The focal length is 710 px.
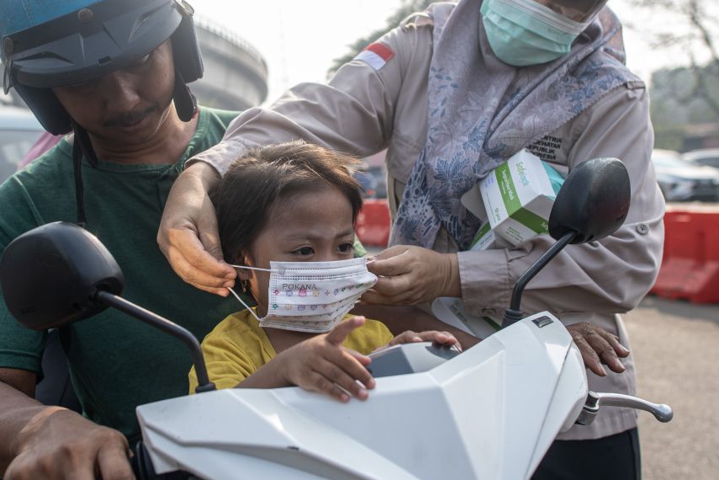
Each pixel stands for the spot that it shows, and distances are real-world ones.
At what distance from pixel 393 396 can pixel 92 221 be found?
1.12 meters

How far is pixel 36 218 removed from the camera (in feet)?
5.61

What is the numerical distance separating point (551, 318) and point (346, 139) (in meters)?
0.90

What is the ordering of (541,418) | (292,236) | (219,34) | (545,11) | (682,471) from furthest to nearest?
(219,34), (682,471), (545,11), (292,236), (541,418)

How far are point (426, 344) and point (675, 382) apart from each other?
4.76 meters

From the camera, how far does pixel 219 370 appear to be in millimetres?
1492

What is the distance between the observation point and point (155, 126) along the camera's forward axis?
1808 millimetres

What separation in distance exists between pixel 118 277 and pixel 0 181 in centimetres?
504

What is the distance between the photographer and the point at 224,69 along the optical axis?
1097 inches

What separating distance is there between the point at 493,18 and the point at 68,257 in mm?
1403

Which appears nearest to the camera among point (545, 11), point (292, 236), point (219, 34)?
point (292, 236)

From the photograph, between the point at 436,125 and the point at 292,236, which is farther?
the point at 436,125

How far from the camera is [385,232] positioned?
13479mm

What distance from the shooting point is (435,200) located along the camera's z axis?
1894 mm

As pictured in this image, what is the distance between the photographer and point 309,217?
161 cm

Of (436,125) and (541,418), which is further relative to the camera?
(436,125)

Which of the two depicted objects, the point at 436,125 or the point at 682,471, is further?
the point at 682,471

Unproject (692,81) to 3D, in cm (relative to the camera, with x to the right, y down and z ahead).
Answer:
(1964, -940, 4265)

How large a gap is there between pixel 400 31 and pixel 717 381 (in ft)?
14.5

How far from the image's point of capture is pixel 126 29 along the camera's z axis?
5.28ft

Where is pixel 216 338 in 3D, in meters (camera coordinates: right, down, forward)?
(-0.33, 0.23, 1.62)

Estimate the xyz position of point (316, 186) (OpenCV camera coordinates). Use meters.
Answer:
(-0.10, -0.13, 1.65)

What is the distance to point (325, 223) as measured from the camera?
5.29ft
